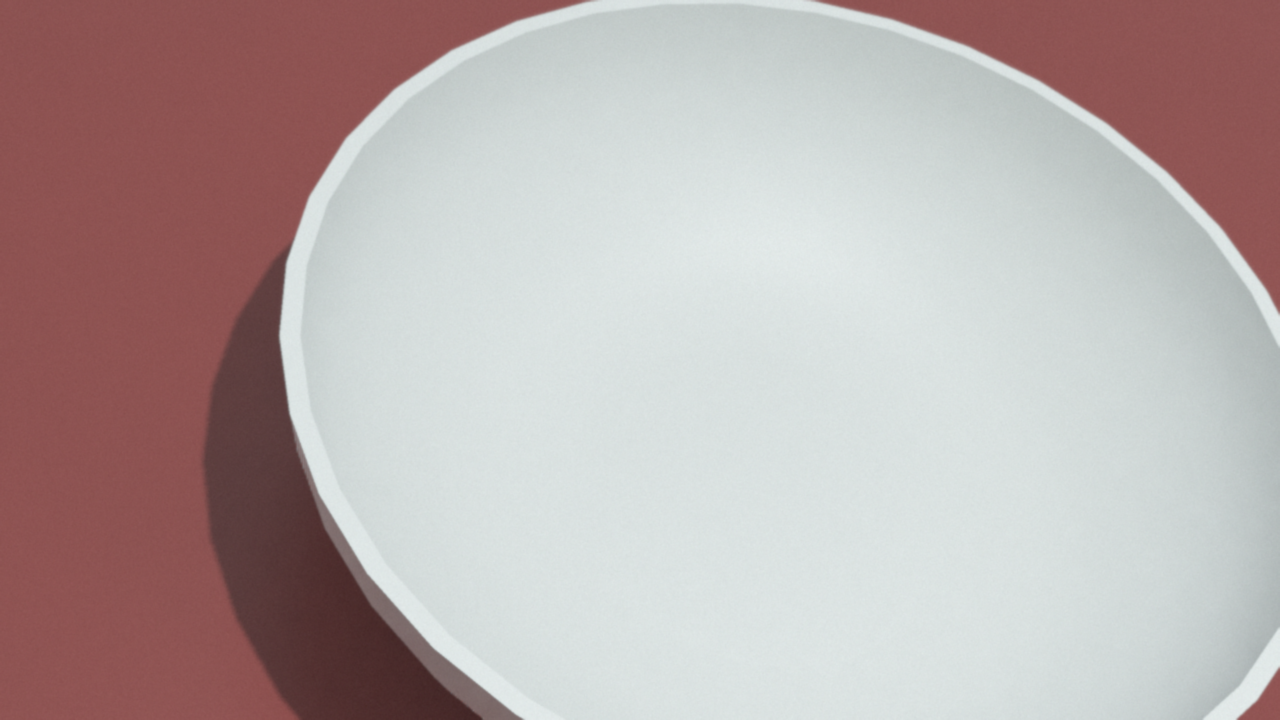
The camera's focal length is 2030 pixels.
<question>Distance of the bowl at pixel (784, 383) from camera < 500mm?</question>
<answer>Yes.</answer>
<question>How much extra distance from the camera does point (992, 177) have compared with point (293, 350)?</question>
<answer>Roughly 78mm.</answer>
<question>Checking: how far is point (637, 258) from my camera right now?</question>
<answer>Roughly 373mm.</answer>
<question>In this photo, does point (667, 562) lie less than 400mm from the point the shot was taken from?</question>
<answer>Yes.</answer>
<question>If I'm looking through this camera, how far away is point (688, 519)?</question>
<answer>Roughly 344mm.</answer>
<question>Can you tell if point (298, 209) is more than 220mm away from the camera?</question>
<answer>Yes.</answer>
